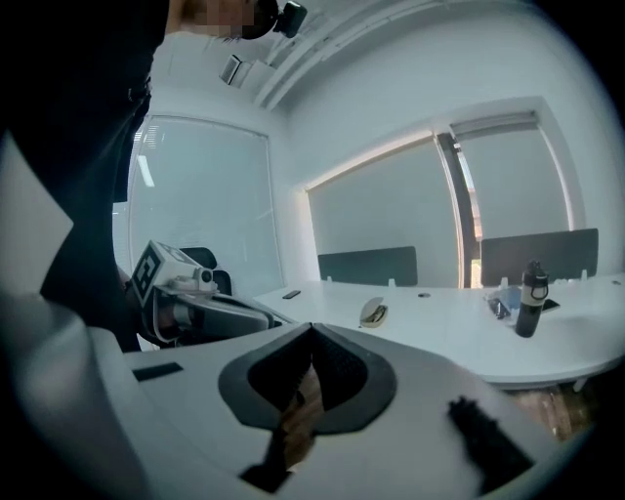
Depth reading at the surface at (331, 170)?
approximately 1.218 m
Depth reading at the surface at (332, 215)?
approximately 1.377 m
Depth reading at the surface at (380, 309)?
approximately 0.529 m
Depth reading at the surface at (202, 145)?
approximately 0.938 m
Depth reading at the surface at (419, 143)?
approximately 0.787 m
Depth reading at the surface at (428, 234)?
approximately 0.852 m
